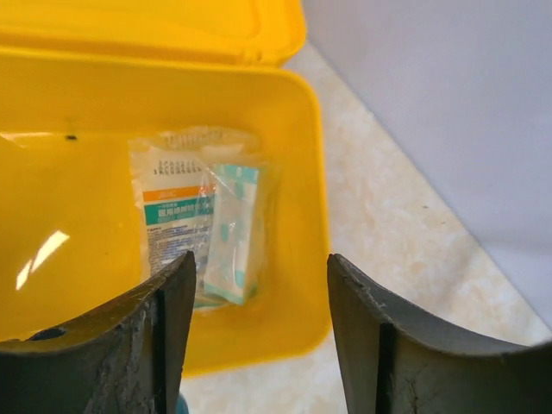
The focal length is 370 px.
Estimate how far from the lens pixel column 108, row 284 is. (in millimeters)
Looks like 276 millimeters.
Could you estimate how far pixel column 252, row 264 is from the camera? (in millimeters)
I'd estimate 246 millimeters.
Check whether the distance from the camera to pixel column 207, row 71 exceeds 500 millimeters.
no
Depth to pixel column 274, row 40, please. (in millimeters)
Depth: 225 millimeters.
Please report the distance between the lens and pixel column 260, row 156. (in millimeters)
Close to 268 millimeters.
